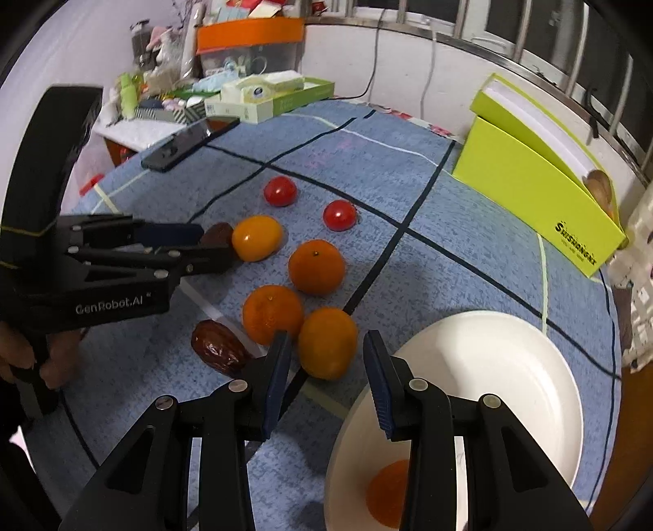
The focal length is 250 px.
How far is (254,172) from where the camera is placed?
0.251 meters

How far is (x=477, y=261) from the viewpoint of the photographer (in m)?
0.199

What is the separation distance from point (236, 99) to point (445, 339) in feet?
1.505

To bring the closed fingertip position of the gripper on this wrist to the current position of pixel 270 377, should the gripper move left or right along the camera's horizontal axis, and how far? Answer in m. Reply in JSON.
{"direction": "left", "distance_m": 0.020}

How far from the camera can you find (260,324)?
0.424 feet

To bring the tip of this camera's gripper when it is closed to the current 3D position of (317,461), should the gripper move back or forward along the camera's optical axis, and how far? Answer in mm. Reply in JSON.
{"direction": "back", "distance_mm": 21}

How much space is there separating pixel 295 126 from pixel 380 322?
1.042ft

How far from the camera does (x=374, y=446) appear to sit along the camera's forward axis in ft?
0.350

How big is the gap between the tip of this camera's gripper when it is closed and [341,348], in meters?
0.010

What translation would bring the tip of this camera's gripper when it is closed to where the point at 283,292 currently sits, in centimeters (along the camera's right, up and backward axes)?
(-2.4, 2.6, -0.9)

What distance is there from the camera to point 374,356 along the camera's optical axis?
0.095 m

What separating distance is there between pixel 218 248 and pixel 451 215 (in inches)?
8.65

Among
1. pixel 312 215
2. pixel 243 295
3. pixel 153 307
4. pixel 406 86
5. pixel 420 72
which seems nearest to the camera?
pixel 153 307

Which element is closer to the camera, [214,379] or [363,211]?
[214,379]

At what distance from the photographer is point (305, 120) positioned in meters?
0.349

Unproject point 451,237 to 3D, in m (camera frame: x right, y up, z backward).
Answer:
(0.119, 0.034, -0.213)

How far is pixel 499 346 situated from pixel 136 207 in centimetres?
35.8

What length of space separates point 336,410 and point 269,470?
0.172 feet

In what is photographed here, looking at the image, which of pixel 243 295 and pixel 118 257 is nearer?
pixel 118 257

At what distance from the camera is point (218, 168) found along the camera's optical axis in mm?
256

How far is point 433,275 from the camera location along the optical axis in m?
0.186

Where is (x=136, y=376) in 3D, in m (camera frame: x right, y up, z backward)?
(-0.125, -0.068, -0.121)

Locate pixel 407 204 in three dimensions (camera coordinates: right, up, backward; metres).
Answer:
(0.082, 0.069, -0.234)

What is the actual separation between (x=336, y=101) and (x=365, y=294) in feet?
1.493

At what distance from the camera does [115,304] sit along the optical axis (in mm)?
76

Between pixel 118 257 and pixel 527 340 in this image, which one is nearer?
pixel 118 257

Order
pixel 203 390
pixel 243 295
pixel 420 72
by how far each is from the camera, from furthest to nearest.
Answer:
pixel 420 72 → pixel 243 295 → pixel 203 390
